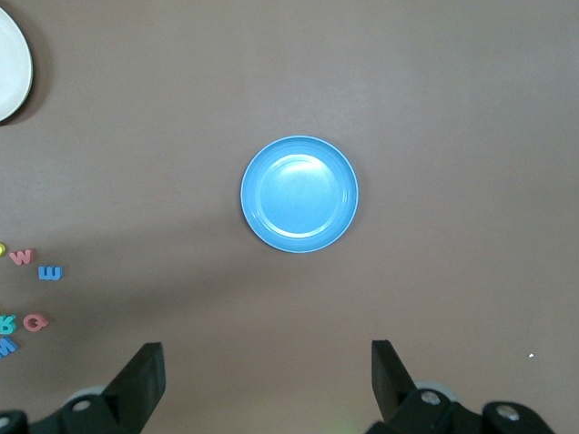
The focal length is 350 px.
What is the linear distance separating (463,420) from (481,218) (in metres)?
0.608

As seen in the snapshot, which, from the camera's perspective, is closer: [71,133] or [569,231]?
[71,133]

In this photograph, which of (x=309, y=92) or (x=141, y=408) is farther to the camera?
(x=309, y=92)

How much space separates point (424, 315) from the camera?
65.3 cm

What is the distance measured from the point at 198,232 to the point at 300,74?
1.053ft

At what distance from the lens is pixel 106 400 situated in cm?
11.2

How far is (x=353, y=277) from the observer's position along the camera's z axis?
2.092 feet

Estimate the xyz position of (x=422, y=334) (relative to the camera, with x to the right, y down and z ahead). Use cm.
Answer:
(25.2, 22.2, 65.9)

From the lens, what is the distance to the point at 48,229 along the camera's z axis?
0.610m

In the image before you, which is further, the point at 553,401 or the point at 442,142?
the point at 553,401

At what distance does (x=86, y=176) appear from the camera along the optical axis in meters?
0.598

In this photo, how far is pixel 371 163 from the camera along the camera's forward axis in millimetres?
608

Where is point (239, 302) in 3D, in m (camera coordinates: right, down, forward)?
(-0.090, 0.155, 0.640)

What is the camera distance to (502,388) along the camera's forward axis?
0.682m

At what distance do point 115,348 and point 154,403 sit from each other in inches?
23.66

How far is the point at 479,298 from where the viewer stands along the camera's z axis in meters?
0.651

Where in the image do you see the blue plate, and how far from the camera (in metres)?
(299, 194), 0.606 metres

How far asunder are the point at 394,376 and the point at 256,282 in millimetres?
529
